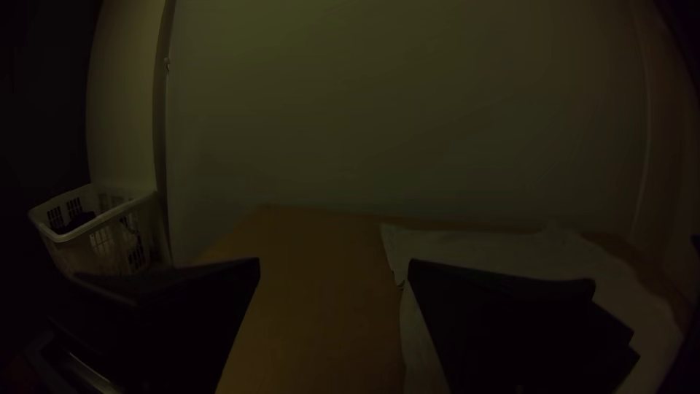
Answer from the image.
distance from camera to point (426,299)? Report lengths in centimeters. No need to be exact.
9cm

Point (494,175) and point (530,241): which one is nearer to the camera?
Point (530,241)

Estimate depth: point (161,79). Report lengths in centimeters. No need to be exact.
59cm

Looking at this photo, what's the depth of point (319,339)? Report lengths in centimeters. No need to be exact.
22cm

